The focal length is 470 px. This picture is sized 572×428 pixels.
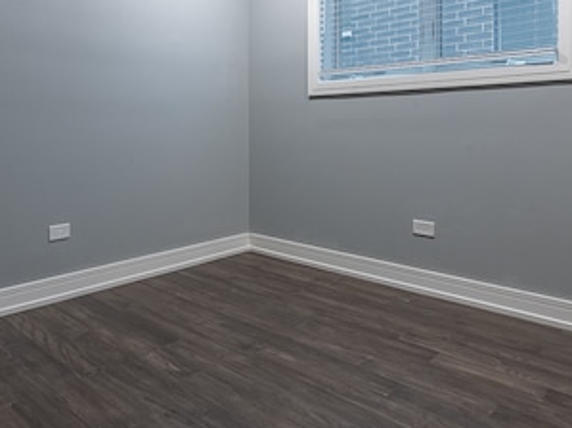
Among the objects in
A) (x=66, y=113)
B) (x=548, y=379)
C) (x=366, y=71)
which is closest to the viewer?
(x=548, y=379)

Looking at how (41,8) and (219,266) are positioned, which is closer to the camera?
(41,8)

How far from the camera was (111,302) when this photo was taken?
2.86 m

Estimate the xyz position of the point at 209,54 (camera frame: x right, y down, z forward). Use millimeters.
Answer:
(-633, -1309, 3631)

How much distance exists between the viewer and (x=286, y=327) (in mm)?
2672

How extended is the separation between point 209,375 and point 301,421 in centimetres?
46

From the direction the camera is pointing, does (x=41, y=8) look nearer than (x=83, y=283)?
Yes

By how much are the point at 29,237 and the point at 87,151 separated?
25.2 inches

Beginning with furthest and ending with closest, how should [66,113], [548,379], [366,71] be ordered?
[366,71] → [66,113] → [548,379]

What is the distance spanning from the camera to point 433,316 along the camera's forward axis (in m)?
2.95

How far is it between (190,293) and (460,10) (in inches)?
97.2

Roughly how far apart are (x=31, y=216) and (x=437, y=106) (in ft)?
8.61

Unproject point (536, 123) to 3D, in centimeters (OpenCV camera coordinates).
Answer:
(135, -53, 282)

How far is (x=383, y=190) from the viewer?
343 cm

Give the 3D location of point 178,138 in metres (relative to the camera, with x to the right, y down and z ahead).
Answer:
(-0.84, -0.59, 3.48)

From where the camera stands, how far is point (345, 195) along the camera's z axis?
3613 millimetres

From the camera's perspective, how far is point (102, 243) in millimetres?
3065

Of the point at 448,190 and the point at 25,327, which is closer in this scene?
the point at 25,327

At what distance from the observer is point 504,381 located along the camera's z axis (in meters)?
2.27

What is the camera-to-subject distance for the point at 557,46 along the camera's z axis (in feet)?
8.81

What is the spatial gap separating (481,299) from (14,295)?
2.76 metres

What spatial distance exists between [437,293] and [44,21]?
2.98 metres

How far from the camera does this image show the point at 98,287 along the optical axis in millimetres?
3055
